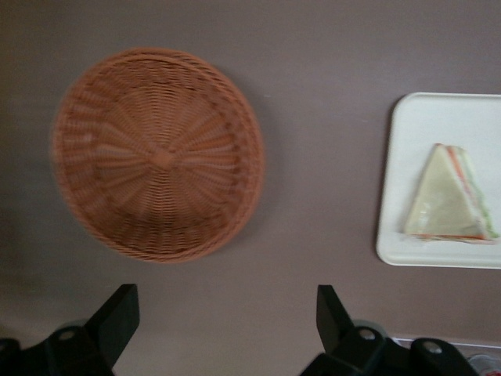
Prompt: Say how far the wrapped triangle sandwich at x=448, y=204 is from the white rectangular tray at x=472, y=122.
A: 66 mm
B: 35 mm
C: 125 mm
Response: C

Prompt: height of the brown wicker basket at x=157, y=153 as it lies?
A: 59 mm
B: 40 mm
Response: A

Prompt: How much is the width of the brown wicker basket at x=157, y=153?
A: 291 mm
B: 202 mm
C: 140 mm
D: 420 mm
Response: A

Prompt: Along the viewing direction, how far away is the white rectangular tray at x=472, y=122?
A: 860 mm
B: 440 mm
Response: B

